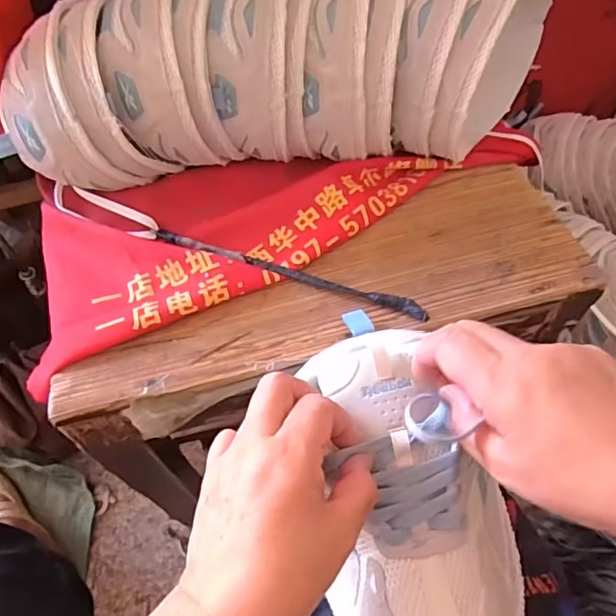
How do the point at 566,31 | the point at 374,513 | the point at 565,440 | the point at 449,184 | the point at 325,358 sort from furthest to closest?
the point at 566,31 > the point at 449,184 > the point at 325,358 > the point at 374,513 > the point at 565,440

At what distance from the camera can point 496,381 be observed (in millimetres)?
248

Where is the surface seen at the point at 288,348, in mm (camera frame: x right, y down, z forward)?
(-15, 30, 381)

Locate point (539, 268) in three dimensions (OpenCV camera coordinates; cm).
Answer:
(18.5, -3.1, 41.1)

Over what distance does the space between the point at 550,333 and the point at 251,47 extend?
1.107ft

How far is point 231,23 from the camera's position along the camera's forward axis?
363mm

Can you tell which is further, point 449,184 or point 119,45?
point 449,184

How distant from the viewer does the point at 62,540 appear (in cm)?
73.6

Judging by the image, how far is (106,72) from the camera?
375 mm

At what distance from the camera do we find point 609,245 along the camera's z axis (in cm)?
57.9

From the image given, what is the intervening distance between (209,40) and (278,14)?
0.169 ft

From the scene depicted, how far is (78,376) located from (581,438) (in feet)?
1.067

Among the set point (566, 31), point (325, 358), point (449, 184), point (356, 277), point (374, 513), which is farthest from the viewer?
point (566, 31)

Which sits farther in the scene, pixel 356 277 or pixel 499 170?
pixel 499 170

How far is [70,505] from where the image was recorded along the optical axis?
759mm

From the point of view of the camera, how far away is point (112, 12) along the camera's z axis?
1.207 ft

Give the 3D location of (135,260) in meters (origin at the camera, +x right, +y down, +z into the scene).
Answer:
(-0.136, -0.037, 0.407)

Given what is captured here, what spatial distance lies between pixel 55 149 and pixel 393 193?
0.893 feet

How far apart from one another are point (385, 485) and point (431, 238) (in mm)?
212

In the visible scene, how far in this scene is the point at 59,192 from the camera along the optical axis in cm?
44.8

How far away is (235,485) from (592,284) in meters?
0.317

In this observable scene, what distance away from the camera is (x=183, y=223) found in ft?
1.424

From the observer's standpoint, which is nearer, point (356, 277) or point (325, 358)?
point (325, 358)
